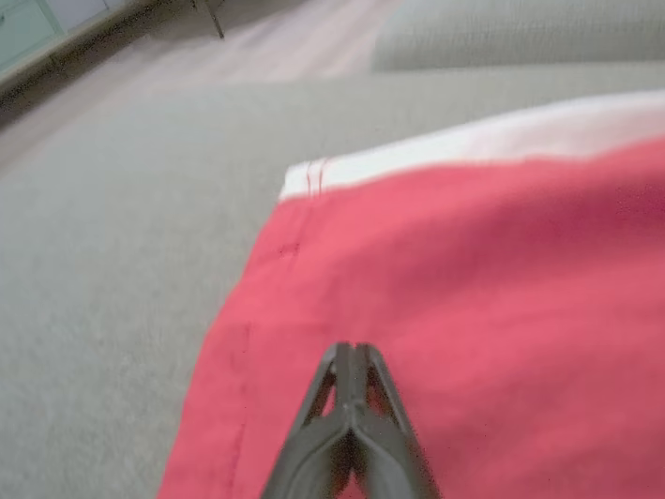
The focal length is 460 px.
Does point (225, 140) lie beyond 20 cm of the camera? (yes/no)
yes
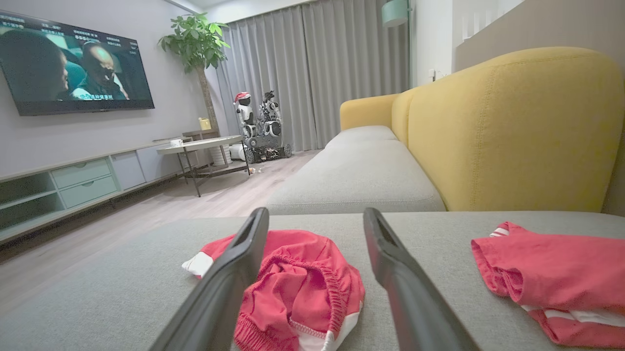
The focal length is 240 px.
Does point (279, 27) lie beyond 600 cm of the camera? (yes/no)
no
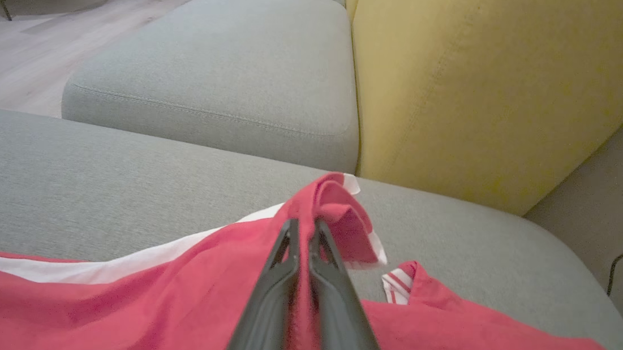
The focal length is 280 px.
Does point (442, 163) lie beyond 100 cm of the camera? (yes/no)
no
